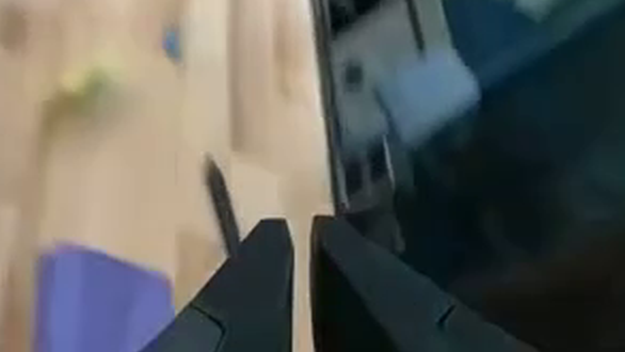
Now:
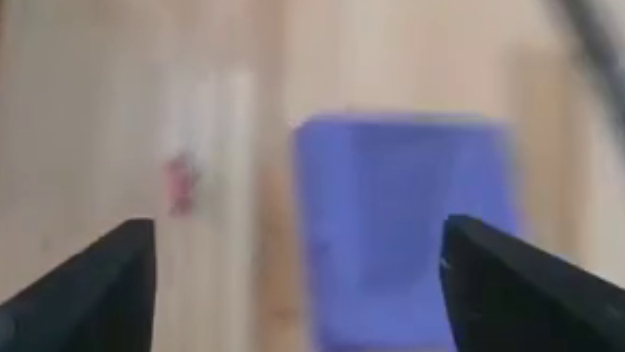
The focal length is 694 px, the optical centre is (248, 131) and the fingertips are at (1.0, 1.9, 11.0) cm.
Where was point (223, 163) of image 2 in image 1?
out of view
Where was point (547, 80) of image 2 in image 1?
[199, 257]
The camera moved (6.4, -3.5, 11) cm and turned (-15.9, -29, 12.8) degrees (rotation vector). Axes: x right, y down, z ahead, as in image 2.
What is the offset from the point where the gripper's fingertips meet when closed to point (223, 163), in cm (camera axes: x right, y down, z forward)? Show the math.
Same point in image 1: out of view, so can't triangulate
Depth by eye ≈ 22.9 cm
Right of the camera = (x - centre x) × depth / focal length = (223 - 248) × 22.9 / 694 = -0.8 cm
Down from the camera = (y - centre y) × depth / focal length = (163 - 131) × 22.9 / 694 = 1.1 cm
Offset = (right, down, depth) - fingertips = (-0.8, 1.1, 22.9) - (1.0, 1.9, 11.0) = (-1.8, -0.8, 11.9) cm
Between the fingers? no
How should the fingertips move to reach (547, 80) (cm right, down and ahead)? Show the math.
Same point in image 1: (199, 257)
Lens distortion: small
With the camera's turn undone = (199, 257) rotated by (15.9, 29, -12.8) degrees = (579, 29)
Disparity in y = 29 - 80 = -51 px
Pixels from centre = 29 - 131 = -102 px
Depth = (focal length × move down - pixels from centre × move ahead) / disparity = (694 × (-3.5) - (-102) × 11) / (-51) = (-2429 - (-1122)) / (-51) = -1307 / (-51) = 25.6 cm
Right of the camera = (x - centre x) × depth / focal length = (547 - 248) × 25.6 / 694 = 11.0 cm
Down from the camera = (y - centre y) × depth / focal length = (80 - 131) × 25.6 / 694 = -1.9 cm
Offset = (right, down, depth) - fingertips = (11.0, -1.9, 25.6) - (1.0, 1.9, 11.0) = (10.0, -3.8, 14.6) cm
Between the fingers? no
